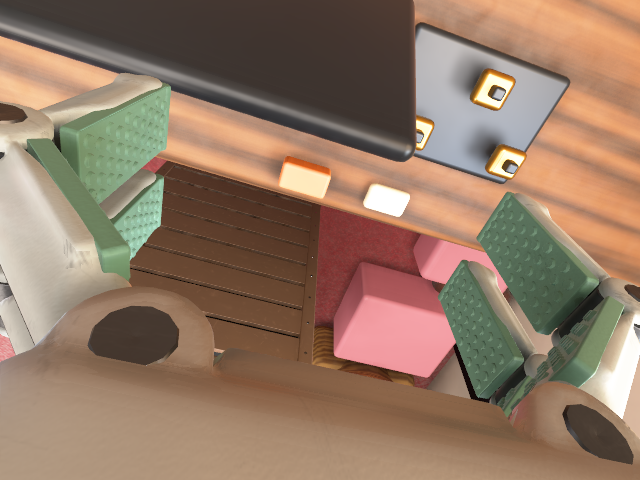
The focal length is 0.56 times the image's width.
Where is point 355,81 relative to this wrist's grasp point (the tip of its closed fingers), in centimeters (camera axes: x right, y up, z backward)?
(1.2, 5.3, -2.0)

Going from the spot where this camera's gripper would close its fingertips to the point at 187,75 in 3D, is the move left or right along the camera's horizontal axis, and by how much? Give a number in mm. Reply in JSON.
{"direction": "left", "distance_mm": 48}

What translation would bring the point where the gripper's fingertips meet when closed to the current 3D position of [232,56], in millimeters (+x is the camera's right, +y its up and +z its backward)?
(-34, 57, -7)

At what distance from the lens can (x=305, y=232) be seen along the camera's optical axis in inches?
41.44

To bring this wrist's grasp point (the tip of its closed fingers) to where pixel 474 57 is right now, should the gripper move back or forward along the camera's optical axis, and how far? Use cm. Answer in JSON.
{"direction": "forward", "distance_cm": 24.8}

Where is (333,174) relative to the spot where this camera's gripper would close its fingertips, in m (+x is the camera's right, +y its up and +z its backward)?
(0.015, 0.072, -0.340)

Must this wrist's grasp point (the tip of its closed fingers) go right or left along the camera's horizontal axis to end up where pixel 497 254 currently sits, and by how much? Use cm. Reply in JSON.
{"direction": "right", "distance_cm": 5.6}

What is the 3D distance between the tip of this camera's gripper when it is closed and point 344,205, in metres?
0.37

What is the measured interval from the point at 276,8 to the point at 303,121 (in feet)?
0.22

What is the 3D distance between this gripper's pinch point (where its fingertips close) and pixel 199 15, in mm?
92

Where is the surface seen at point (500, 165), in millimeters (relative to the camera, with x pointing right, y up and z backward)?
(197, 81, -403)

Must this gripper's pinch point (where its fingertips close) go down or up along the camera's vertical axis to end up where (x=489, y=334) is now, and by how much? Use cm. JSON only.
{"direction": "down", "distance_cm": 4.0}

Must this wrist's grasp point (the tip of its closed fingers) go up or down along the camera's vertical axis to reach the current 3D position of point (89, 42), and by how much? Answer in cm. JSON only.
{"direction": "up", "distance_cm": 5.5}

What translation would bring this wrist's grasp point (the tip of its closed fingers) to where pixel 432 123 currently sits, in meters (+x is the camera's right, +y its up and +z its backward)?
(0.114, 0.110, -0.254)

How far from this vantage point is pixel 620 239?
51.0cm

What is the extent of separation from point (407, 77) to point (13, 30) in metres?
0.14

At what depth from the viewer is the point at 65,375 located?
0.03 m

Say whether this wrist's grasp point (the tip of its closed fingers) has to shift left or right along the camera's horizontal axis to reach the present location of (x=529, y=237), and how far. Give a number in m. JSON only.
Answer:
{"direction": "right", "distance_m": 0.059}

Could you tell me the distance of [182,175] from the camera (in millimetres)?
1099

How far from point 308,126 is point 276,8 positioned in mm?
67
